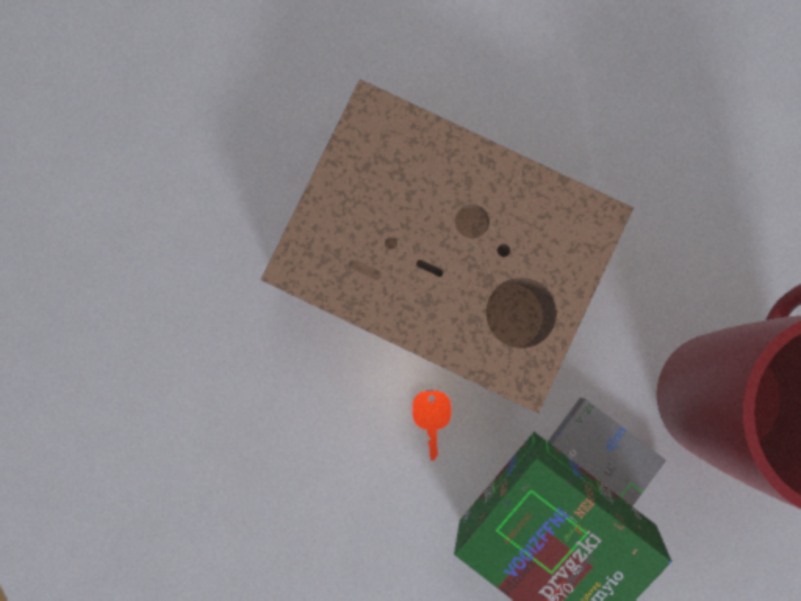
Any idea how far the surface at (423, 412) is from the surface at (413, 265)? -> about 9.8 cm
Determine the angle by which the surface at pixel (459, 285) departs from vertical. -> about 90 degrees
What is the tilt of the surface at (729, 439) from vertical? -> about 1 degree
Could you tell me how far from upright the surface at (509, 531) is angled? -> about 75 degrees
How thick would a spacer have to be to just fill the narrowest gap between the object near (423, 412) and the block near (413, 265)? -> about 1.3 cm
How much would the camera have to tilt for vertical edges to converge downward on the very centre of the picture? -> about 4 degrees
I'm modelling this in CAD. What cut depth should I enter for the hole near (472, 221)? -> about 1.0 cm
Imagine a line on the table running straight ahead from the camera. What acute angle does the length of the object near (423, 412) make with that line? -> about 4 degrees
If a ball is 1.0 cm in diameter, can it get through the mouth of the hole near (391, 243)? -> no
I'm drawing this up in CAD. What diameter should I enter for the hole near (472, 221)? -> about 1.8 cm
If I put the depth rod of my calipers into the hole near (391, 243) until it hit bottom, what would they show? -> about 0.5 cm
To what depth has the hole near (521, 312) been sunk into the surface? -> about 3.6 cm
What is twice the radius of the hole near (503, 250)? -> about 0.7 cm
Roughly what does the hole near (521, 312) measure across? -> about 3.7 cm
